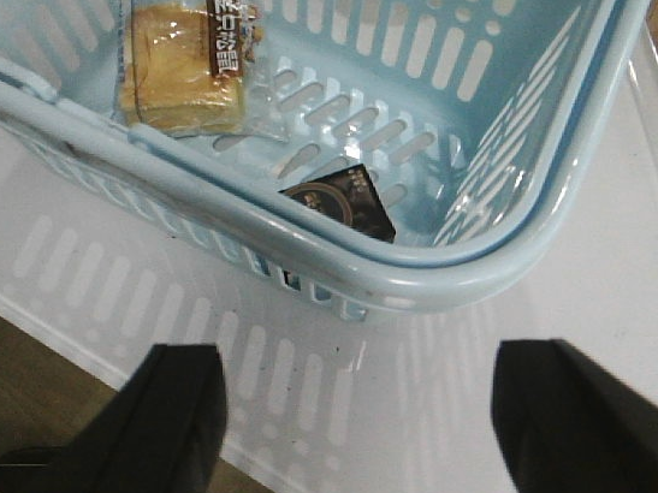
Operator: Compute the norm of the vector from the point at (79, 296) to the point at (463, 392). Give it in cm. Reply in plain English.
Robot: As the crow flies, the point at (79, 296) to the point at (463, 392) is 23.9 centimeters.
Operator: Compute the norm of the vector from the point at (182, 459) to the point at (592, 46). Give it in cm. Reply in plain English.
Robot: As the crow flies, the point at (182, 459) to the point at (592, 46) is 21.1 centimeters.
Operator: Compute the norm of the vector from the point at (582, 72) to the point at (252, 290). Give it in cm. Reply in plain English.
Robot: As the crow flies, the point at (582, 72) to the point at (252, 290) is 23.0 centimeters.
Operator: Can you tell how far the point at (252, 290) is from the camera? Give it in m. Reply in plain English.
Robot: Looking through the camera, the point at (252, 290) is about 0.373 meters away.
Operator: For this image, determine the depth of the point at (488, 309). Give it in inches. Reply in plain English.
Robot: The distance between the lens and the point at (488, 309) is 14.8 inches.
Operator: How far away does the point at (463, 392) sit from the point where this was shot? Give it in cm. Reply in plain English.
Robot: The point at (463, 392) has a depth from the camera of 35.6 centimeters.
